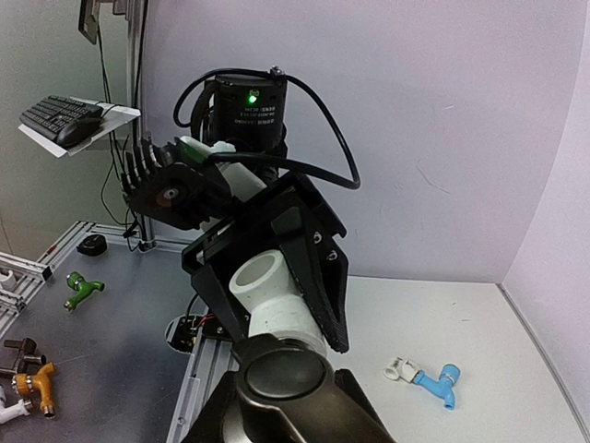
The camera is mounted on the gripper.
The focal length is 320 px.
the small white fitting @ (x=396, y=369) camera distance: 50.9 centimeters
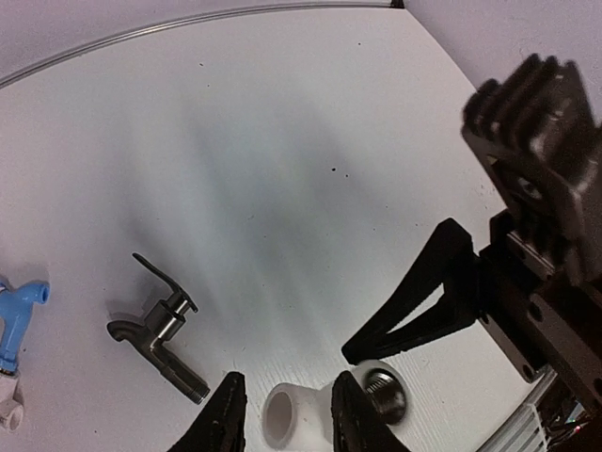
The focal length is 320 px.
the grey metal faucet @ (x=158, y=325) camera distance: 24.3 centimeters
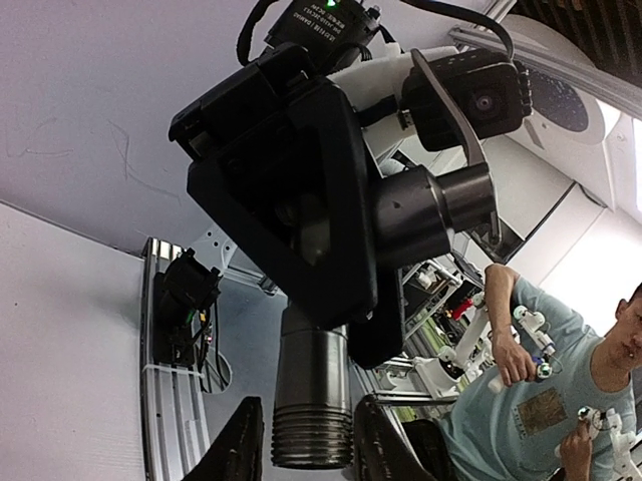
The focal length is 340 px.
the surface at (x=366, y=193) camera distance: 9.2 centimeters
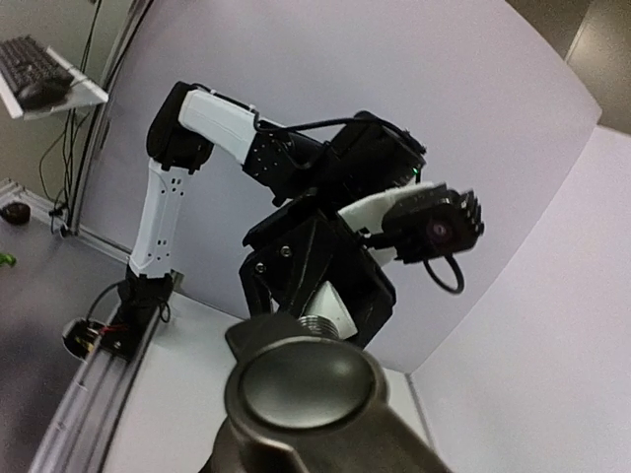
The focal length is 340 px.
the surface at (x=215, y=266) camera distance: 77.6 centimeters
